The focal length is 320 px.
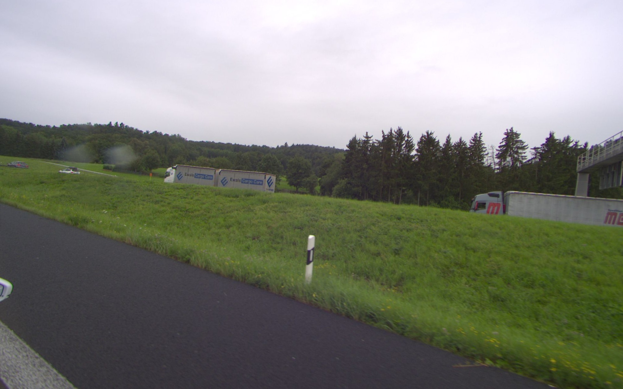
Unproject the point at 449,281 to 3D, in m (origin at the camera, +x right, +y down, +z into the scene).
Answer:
(3.25, 1.79, 7.64)

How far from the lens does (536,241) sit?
952 cm

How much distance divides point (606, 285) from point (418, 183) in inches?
2263

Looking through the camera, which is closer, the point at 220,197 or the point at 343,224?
the point at 343,224

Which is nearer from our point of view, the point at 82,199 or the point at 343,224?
the point at 343,224

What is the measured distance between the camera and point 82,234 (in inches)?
313

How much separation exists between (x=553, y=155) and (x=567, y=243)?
69.1 meters

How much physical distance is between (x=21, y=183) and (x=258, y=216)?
63.6 ft

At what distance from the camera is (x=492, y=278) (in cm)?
753

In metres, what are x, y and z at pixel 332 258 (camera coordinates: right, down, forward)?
(0.55, 1.48, 8.95)

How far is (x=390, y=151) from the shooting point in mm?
63624

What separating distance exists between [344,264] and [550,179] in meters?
73.7

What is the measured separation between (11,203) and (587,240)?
19.4 meters

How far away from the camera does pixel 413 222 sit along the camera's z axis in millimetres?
11769

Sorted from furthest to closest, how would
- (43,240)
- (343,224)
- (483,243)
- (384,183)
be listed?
1. (384,183)
2. (343,224)
3. (483,243)
4. (43,240)

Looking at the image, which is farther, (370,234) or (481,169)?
(481,169)

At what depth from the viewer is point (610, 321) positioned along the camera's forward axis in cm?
578

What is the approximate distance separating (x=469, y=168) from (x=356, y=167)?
2413 cm

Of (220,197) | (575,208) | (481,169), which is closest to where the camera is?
(220,197)

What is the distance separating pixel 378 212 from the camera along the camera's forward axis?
1319 centimetres

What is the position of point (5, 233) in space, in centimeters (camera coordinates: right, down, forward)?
(-660, 62, 687)

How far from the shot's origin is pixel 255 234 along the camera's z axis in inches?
429

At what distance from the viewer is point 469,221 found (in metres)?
11.5
